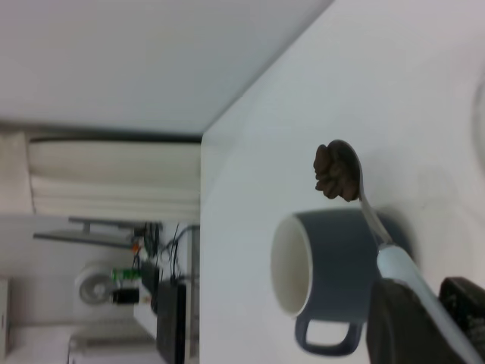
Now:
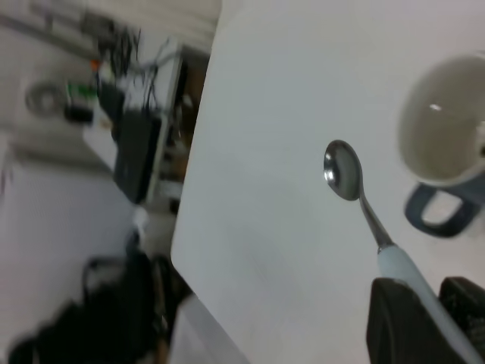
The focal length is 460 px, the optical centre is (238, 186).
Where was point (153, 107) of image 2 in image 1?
[178, 275]
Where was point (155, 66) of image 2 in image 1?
[175, 240]
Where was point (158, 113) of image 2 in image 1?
[182, 279]
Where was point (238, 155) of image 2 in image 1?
[230, 310]
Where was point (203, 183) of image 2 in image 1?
[212, 342]
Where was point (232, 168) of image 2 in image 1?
[228, 323]
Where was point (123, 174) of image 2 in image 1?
[163, 343]
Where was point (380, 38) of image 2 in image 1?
[290, 196]
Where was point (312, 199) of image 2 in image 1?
[280, 338]
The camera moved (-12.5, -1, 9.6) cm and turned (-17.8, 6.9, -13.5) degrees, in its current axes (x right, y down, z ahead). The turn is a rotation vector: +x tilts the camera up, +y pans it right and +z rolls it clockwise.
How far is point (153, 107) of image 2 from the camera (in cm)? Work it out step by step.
Match in image 1: (178, 275)
Lens distortion: small
With the camera's turn undone = (178, 275) rotated by (17.8, -6.9, 13.5) degrees = (119, 109)
Parallax in x = 119 − 153 = -34 px
Pixels from centre = 119 − 238 = -119 px
Depth = (focal length × move right − pixels from centre × move ahead) ÷ parallax = (460 × (-12.5) − (-119) × 9.6) ÷ (-34) = (-5750 − (-1142.4)) ÷ (-34) = -4607.6 ÷ (-34) = 135.5 cm
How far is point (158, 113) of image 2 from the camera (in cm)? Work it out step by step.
Match in image 1: (182, 279)
Lens distortion: small
With the camera's turn undone = (182, 279) rotated by (17.8, -6.9, 13.5) degrees = (122, 114)
Parallax in x = 122 − 158 = -36 px
Pixels from centre = 122 − 238 = -116 px
Depth = (focal length × move right − pixels from centre × move ahead) ÷ parallax = (460 × (-12.5) − (-116) × 9.6) ÷ (-36) = (-5750 − (-1113.6)) ÷ (-36) = -4636.4 ÷ (-36) = 128.8 cm
